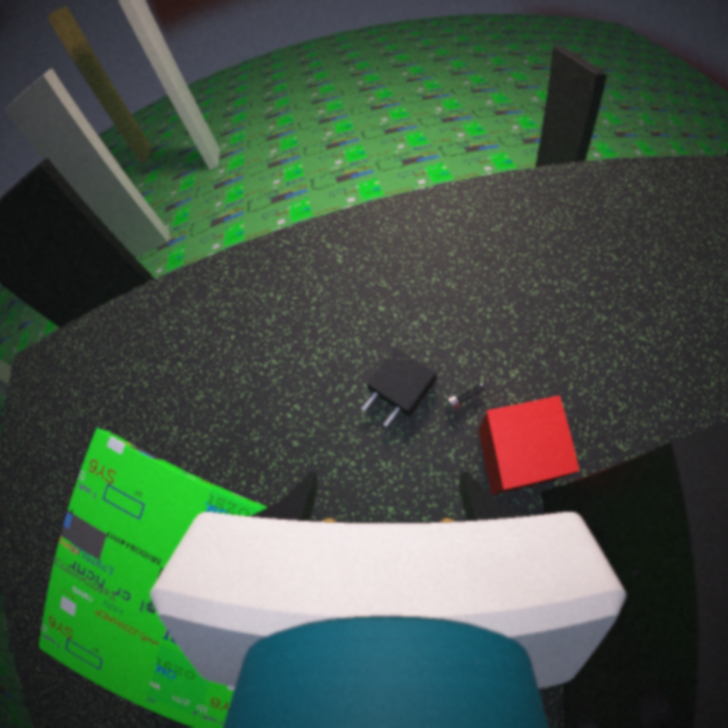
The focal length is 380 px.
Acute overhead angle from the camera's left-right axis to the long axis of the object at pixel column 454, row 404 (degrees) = 25
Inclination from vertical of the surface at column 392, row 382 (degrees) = 90
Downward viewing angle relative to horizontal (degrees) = 64
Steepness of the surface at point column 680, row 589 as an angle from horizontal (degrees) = 90
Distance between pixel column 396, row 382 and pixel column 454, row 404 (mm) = 41
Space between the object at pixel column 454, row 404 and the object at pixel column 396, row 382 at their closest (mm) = 14
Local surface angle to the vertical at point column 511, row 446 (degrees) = 90
